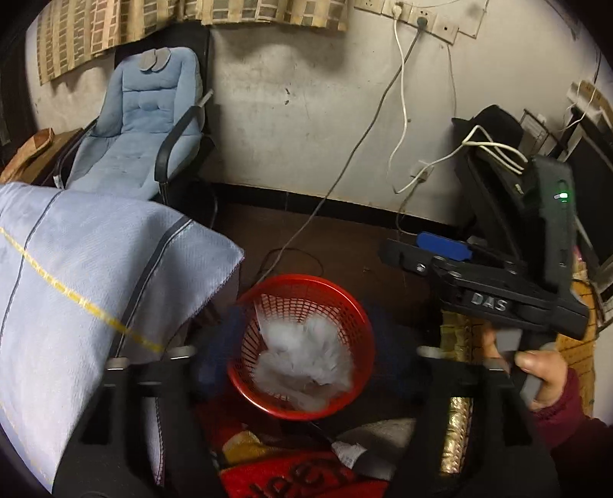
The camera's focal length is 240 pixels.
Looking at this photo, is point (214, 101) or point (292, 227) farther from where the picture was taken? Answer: point (292, 227)
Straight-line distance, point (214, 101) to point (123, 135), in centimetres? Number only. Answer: 39.0
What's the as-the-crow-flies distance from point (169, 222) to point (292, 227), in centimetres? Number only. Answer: 99.1
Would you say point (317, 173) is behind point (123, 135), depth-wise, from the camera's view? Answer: yes
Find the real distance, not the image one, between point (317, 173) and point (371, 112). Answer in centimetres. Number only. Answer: 36.3
